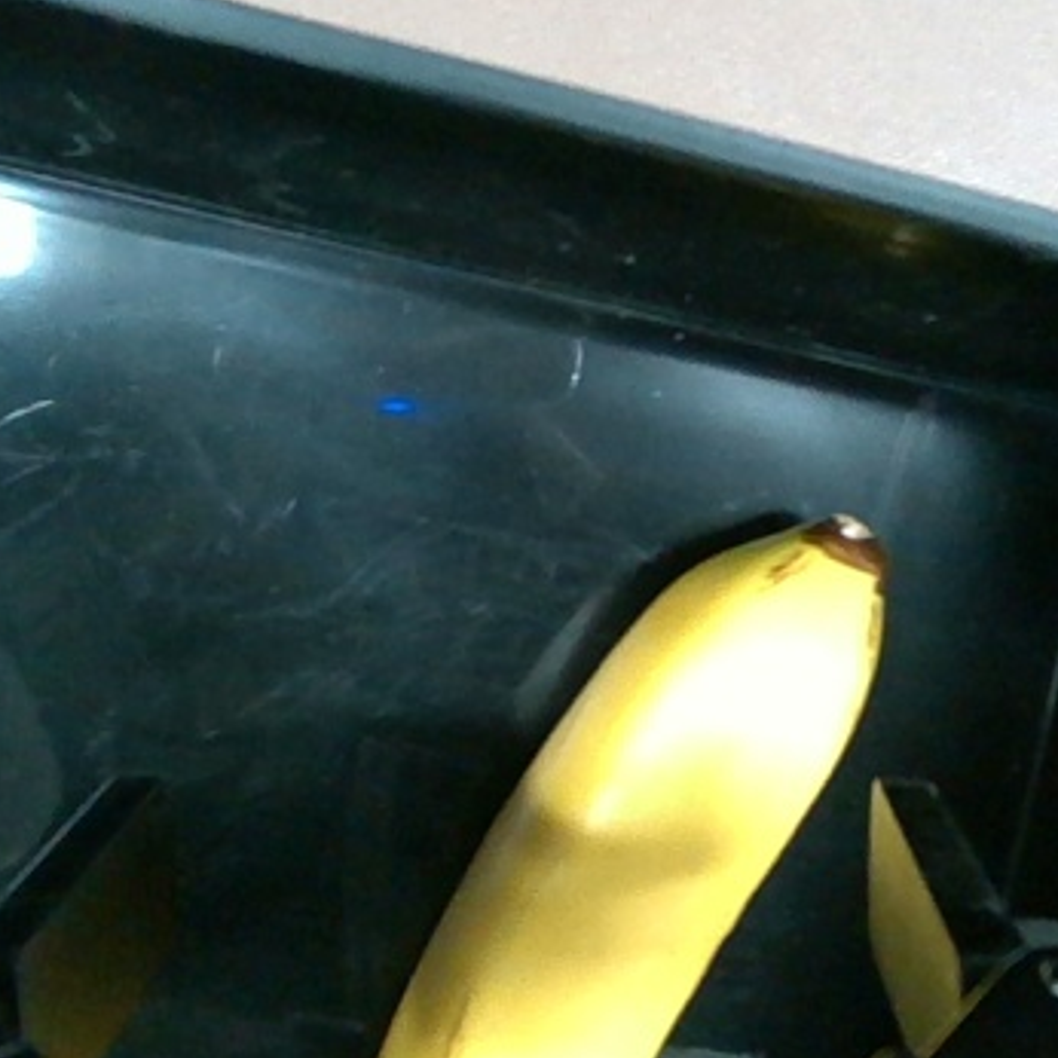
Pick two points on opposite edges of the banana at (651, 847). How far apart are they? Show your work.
True size ≈ 3.7 cm
Edge pixels: (526, 771), (748, 906)
Size in the image = sqrt((748 - 526)^2 + (906 - 771)^2) = 260 px
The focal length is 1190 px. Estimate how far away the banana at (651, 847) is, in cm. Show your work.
Depth = focal length * true size / size in the image = 1190 * 3.7 / 260 = 16.9 cm
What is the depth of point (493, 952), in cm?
16.5
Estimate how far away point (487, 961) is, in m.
0.16
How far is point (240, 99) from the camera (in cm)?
11.6
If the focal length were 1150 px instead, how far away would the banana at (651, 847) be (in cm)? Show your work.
Depth = focal length * true size / size in the image = 1150 * 3.7 / 260 = 16.4 cm
